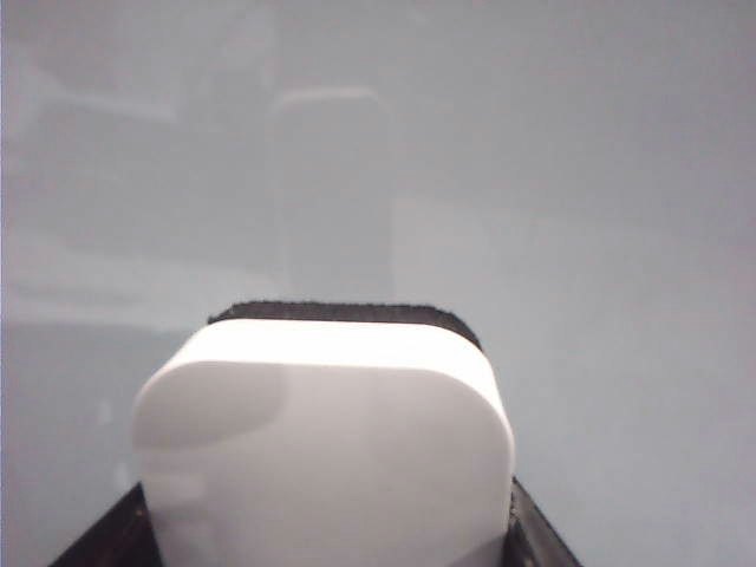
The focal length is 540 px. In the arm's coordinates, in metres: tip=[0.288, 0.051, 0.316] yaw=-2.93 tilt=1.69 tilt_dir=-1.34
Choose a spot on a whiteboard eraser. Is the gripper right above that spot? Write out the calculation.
Whiteboard eraser: pixel (325, 449)
Going straight down, the gripper lands at: (334, 490)
Offset right in the picture: about -0.003 m
Offset up in the picture: about -0.005 m, ignoring height (the point only appears above the landing spot because of the viewpoint)
Picture right, in the arm's axes = (cos(yaw), sin(yaw)) = (cos(-2.93), sin(-2.93)) = (-0.978, -0.210)
Picture up, in the arm's axes = (-sin(yaw), cos(yaw)) = (0.210, -0.978)
Move = offset right * picture right + offset up * picture up = -0.003 * (-0.978, -0.210) + (-0.005) * (0.210, -0.978) = (0.002, 0.006) m
New position = tip + move = (0.288, 0.051) + (0.002, 0.006) = (0.290, 0.057) m
Distance to move = sqrt(0.002^2 + 0.006^2) = 0.006 m
Lined up (within 0.02 m)? 0.006 < 0.02, so yes
